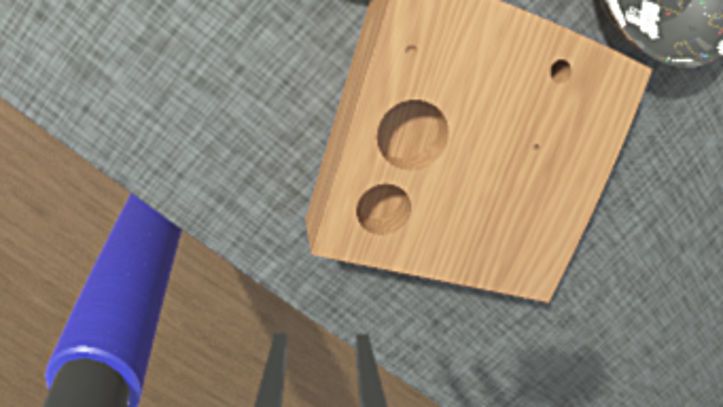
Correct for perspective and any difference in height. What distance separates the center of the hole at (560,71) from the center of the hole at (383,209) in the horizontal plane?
150 mm
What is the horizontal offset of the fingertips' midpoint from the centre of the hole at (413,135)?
77 mm
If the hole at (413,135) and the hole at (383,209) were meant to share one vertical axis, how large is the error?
54 mm
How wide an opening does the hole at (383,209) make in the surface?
37 mm
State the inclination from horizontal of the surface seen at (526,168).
0°
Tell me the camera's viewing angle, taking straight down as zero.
25°
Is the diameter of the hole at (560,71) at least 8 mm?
yes
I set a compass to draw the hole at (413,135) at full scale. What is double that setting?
47 mm
